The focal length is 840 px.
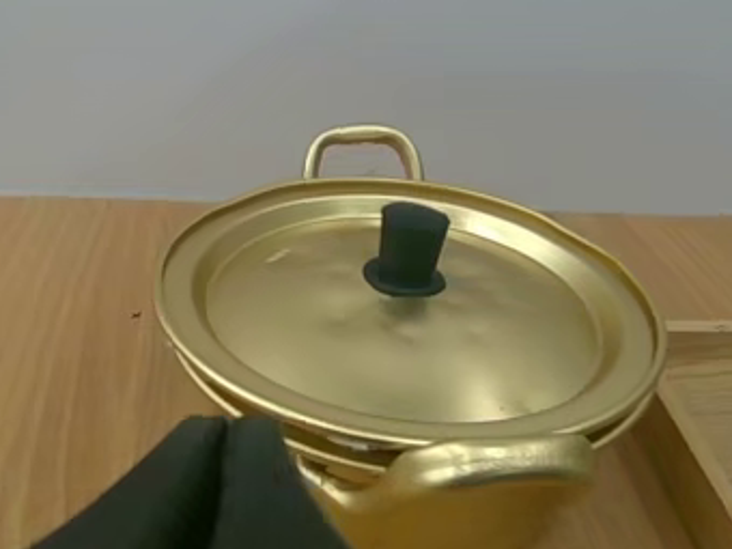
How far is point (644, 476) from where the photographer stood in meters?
0.33

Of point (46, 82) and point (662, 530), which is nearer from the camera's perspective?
point (662, 530)

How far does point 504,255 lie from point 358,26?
17.8cm

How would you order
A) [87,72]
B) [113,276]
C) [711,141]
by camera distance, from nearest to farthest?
[113,276] → [87,72] → [711,141]

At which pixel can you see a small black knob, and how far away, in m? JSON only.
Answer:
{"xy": [407, 250], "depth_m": 0.272}

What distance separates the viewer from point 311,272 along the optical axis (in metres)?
0.29

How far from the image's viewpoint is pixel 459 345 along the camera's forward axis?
0.845 feet

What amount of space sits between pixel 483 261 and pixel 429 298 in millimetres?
42

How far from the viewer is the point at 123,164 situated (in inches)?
18.40

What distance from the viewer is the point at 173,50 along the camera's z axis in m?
0.43

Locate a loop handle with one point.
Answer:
[362,145]

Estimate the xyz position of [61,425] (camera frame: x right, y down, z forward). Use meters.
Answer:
(-0.118, 0.058, 0.320)

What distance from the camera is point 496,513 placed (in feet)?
0.78

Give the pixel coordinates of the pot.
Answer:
(446, 517)

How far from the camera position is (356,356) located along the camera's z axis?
25.1cm

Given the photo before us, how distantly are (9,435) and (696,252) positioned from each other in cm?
37.4

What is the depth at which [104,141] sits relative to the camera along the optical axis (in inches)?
18.03

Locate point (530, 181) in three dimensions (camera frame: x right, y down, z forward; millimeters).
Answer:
(97, -55, 501)

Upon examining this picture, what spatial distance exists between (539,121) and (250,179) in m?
0.17

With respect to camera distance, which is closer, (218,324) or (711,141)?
(218,324)
